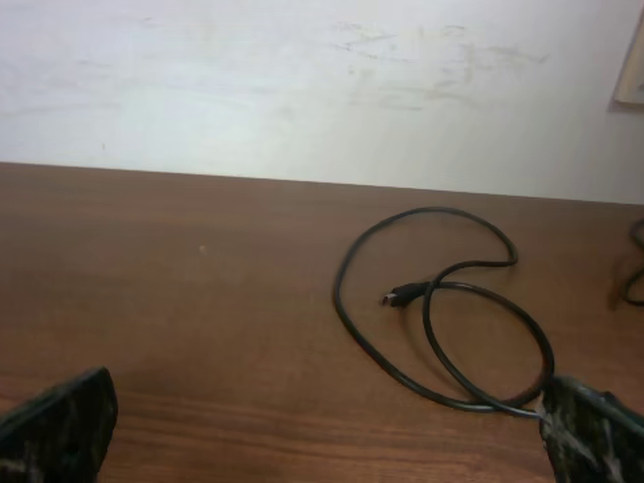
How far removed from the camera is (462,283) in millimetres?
421

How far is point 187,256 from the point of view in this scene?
1.477 ft

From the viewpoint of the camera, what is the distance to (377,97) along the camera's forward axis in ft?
1.85

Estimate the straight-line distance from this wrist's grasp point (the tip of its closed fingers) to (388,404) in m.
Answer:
0.22

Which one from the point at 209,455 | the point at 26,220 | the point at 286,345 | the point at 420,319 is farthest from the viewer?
the point at 26,220

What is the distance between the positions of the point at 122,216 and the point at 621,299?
54.6 cm

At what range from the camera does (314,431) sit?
281mm

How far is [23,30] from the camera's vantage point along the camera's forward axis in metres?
0.55

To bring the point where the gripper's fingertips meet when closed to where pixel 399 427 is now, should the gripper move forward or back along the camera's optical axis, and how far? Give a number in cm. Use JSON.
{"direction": "forward", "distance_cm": 19.1}

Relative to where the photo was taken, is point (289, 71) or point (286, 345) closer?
point (286, 345)

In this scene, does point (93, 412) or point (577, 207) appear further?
point (577, 207)

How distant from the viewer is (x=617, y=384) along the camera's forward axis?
12.72 inches

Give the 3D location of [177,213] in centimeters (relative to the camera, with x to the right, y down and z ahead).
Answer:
(-17.4, -3.3, 53.1)

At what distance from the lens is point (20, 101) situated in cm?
59.7

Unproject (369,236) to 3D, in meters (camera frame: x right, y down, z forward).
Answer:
(0.055, -0.005, 0.501)

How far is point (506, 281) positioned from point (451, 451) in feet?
0.71

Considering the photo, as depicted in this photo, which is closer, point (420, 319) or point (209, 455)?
point (209, 455)

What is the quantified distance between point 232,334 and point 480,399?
0.19 m

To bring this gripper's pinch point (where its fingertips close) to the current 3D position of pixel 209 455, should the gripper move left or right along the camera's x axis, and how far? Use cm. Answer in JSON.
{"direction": "left", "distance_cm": 7.0}

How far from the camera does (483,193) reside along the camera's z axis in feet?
2.04

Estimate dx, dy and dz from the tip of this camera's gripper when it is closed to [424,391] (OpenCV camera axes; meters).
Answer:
(0.071, 0.072, 0.213)

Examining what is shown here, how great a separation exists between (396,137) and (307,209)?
0.524ft

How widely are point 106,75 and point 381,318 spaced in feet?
1.57

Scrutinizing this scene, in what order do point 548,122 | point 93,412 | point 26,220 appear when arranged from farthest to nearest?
point 548,122 > point 26,220 > point 93,412

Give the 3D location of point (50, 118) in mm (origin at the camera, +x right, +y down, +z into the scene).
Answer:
(-376, -170, 607)

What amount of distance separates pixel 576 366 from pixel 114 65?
616 mm

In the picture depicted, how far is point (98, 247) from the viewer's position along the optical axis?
18.07 inches
